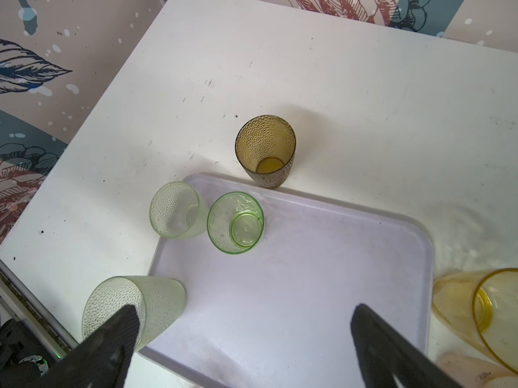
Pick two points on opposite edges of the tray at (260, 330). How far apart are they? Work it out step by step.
True span ≈ 38.7 cm
Edges: (150, 267), (427, 334)
Span in the image = √((427 - 150)² + (334 - 267)²) = 285 px
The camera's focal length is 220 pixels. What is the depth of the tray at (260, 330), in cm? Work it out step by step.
Distance = focal length · true span / span in the image = 220 · 38.7 / 285 = 29.9 cm
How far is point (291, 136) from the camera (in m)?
0.272
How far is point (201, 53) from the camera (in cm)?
46.9
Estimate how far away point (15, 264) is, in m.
0.421
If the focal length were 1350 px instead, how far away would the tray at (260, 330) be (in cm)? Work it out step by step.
Distance = focal length · true span / span in the image = 1350 · 38.7 / 285 = 183.3 cm
